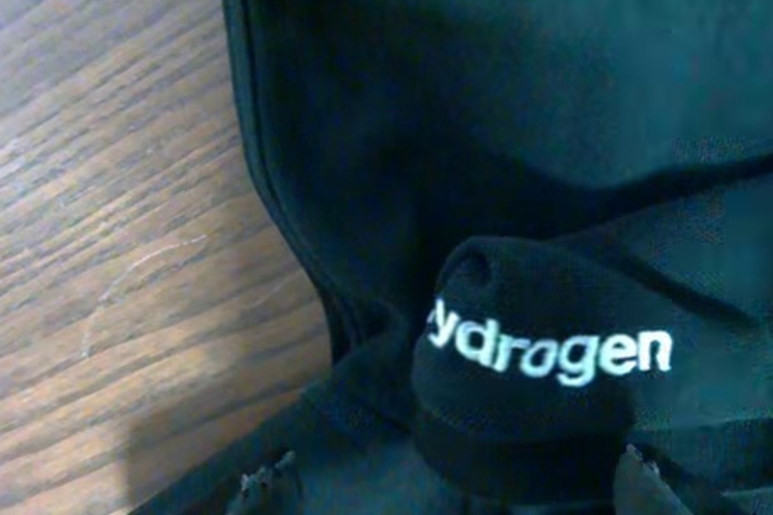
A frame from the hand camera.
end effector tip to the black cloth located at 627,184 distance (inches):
3
